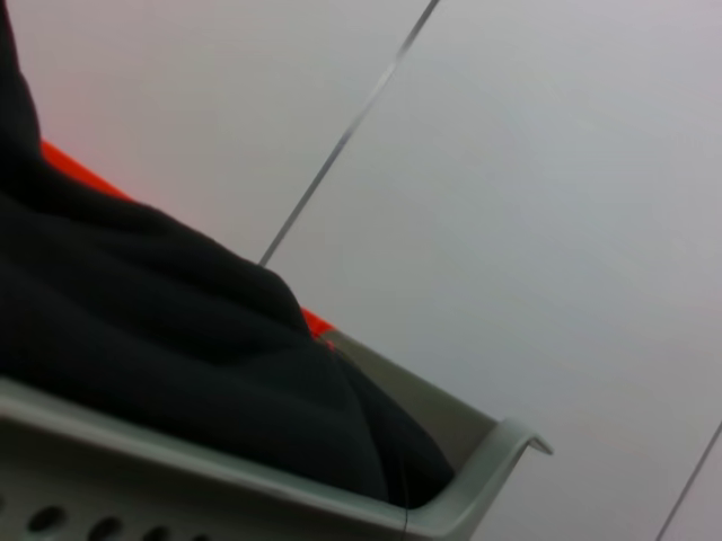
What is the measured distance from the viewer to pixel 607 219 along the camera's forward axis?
1.589 feet

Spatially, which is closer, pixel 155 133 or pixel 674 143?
pixel 155 133

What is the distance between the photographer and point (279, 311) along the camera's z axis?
0.503 ft

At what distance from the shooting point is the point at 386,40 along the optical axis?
1.361ft

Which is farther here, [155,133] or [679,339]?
[679,339]

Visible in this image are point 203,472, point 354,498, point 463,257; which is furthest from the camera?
point 463,257

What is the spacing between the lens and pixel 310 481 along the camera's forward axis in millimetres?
129

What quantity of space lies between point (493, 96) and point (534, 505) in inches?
10.98

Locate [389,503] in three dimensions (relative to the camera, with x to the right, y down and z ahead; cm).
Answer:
(0.8, 5.2, 15.6)

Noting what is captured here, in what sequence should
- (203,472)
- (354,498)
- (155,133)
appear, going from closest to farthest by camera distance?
(203,472), (354,498), (155,133)

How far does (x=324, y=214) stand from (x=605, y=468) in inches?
11.00

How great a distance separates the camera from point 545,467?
479mm

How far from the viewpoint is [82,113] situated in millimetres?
357

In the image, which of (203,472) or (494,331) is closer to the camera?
(203,472)

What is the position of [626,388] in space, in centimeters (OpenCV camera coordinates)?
(19.7, 8.3, 50.1)

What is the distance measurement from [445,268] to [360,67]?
0.135 metres

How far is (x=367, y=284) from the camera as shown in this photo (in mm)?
422

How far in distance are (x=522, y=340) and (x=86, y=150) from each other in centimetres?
29.5

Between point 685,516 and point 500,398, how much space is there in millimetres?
200

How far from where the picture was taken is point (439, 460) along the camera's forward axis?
0.613ft

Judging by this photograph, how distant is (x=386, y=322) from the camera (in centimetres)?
42.8

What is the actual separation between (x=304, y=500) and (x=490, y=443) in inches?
3.11

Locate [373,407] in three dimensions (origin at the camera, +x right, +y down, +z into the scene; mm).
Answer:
(5, 31, 157)
